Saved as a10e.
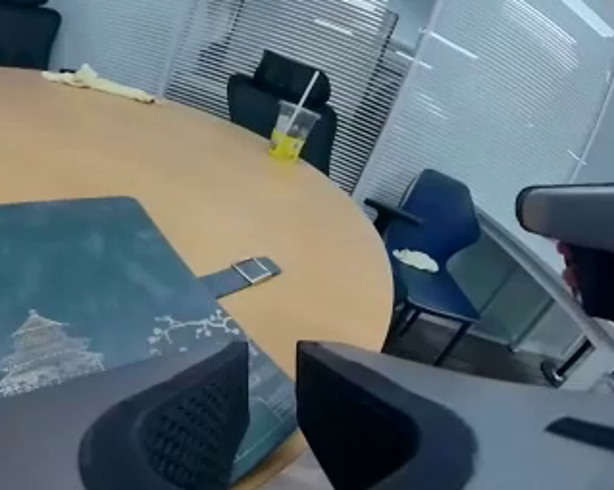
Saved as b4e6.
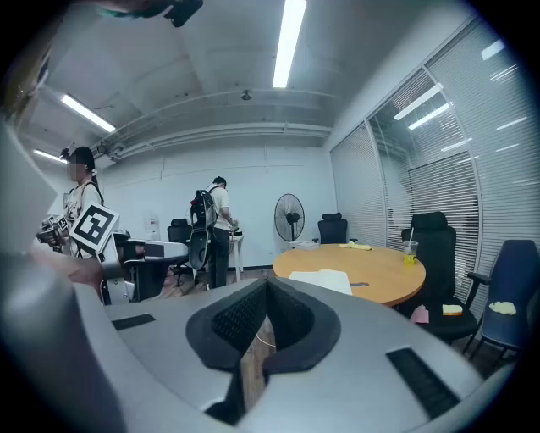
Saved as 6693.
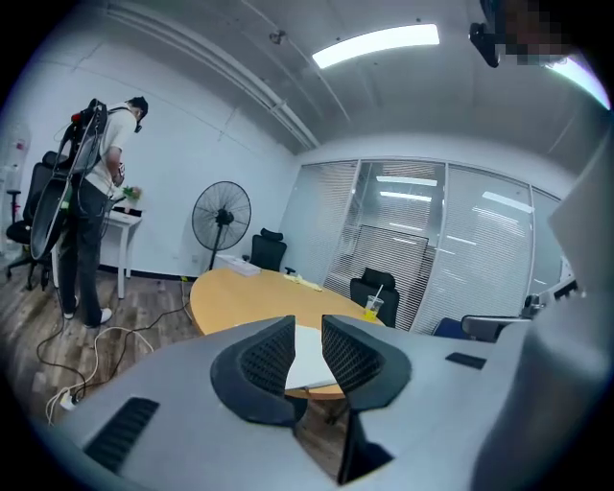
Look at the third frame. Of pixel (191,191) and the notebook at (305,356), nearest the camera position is the notebook at (305,356).
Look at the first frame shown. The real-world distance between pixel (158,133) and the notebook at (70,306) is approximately 423 millimetres.
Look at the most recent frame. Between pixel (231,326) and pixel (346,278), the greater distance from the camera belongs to pixel (346,278).
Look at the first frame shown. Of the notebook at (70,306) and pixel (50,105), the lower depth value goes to the notebook at (70,306).
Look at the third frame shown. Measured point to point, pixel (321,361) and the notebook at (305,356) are 43 millimetres apart.
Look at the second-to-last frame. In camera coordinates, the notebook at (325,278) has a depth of 539 millimetres.
